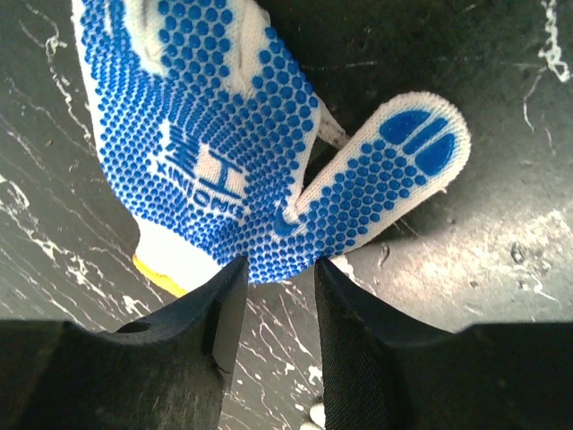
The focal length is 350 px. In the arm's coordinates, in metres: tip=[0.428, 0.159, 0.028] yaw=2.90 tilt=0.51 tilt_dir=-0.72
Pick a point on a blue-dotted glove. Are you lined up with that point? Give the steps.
Blue-dotted glove: pixel (208, 114)
Where the gripper would land: (281, 265)
Error right in the picture ≈ -0.027 m
Error up in the picture ≈ 0.061 m
Picture right, in the arm's axes = (cos(yaw), sin(yaw)) = (cos(2.90), sin(2.90)) = (-0.971, 0.239)
Picture up, in the arm's axes = (-sin(yaw), cos(yaw)) = (-0.239, -0.971)
Move = error right * picture right + error up * picture up = -0.027 * (-0.971, 0.239) + 0.061 * (-0.239, -0.971) = (0.012, -0.066) m
Goal = tip + move = (0.428, 0.159) + (0.012, -0.066) = (0.440, 0.093) m
Length of the move = sqrt(0.012^2 + (-0.066)^2) = 0.067 m
Lined up (within 0.02 m)? 0.067 >= 0.02, so no
